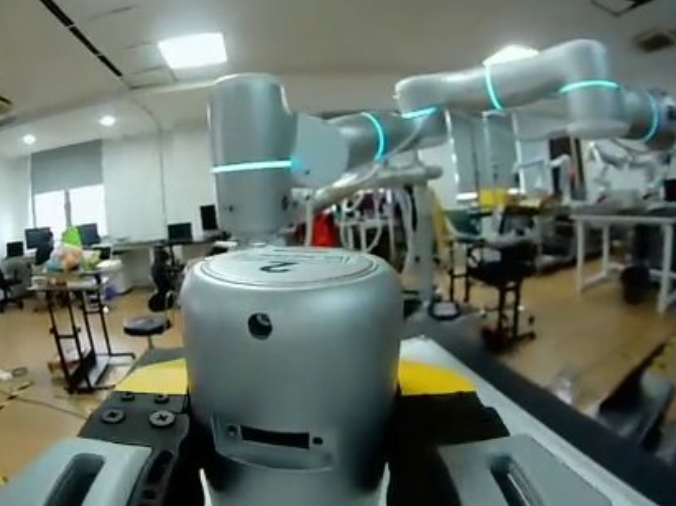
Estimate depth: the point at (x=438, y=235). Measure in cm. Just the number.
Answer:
262
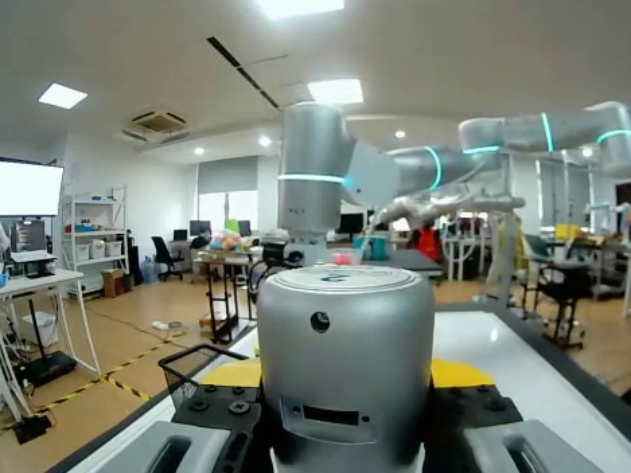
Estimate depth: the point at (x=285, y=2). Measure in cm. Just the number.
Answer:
148
